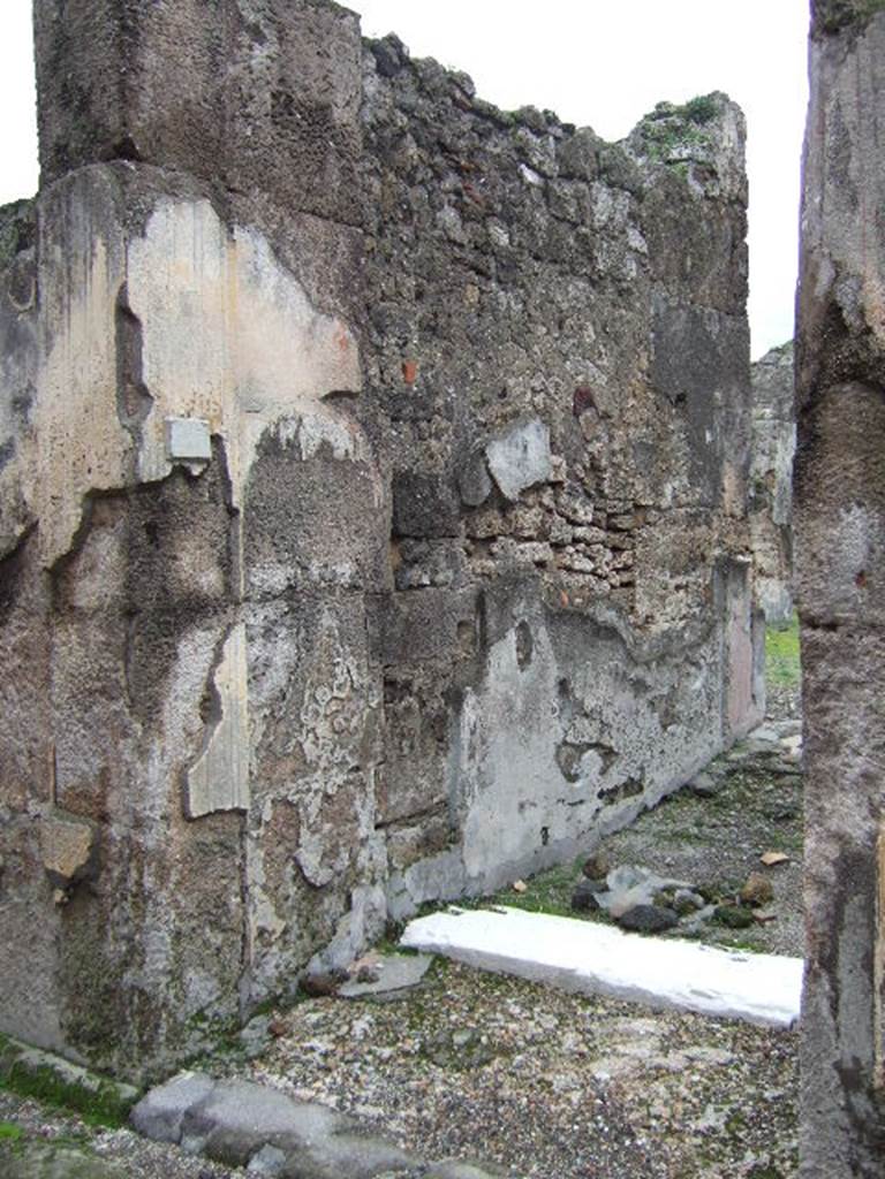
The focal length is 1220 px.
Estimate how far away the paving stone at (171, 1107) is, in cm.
250.6
